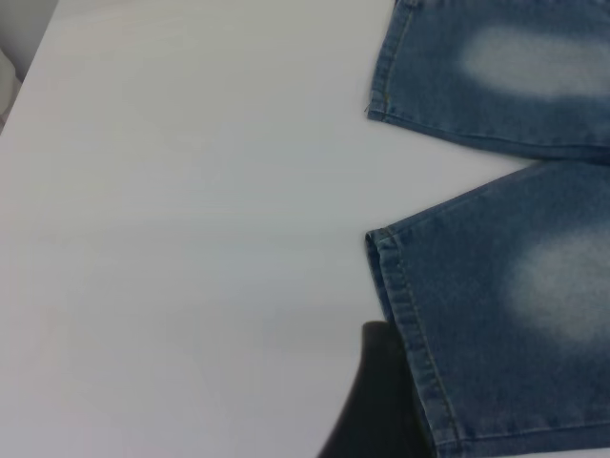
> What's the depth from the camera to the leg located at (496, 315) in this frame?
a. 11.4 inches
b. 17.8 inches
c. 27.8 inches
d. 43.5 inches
b. 17.8 inches
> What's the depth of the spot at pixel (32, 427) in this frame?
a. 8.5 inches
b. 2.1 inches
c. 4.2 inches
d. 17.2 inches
d. 17.2 inches
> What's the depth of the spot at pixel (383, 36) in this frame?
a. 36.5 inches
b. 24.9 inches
b. 24.9 inches
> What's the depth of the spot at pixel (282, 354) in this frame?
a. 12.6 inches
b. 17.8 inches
b. 17.8 inches
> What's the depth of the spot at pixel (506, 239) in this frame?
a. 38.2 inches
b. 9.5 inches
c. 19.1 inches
c. 19.1 inches
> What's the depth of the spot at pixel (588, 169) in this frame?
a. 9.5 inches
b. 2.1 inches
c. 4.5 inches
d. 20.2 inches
d. 20.2 inches
